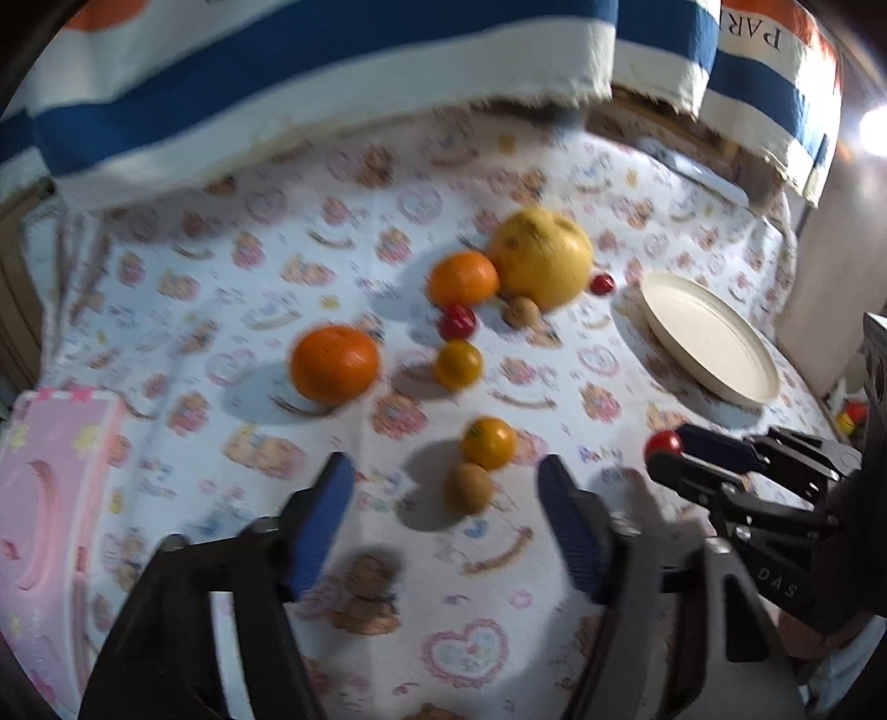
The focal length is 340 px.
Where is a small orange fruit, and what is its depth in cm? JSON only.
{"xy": [466, 278], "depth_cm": 22.6}
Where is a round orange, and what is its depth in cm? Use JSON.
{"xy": [334, 363], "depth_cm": 16.2}
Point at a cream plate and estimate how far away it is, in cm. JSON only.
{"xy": [703, 333], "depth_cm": 28.4}
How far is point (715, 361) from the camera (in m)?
0.26
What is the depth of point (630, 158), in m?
0.24
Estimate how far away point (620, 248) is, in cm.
31.2
